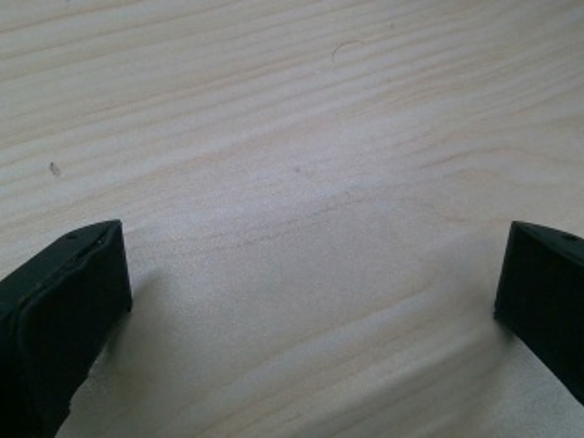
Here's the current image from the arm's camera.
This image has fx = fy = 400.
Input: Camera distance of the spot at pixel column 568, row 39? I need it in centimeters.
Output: roughly 14.3 centimeters
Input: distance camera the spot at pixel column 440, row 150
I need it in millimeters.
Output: roughly 119 millimeters
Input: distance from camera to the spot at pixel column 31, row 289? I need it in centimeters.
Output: roughly 6.1 centimeters
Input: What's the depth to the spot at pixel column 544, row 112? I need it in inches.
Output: roughly 5.0 inches
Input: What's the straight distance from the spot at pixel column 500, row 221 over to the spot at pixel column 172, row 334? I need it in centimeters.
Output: roughly 9.0 centimeters
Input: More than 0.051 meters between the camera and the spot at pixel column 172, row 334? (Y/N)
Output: Y
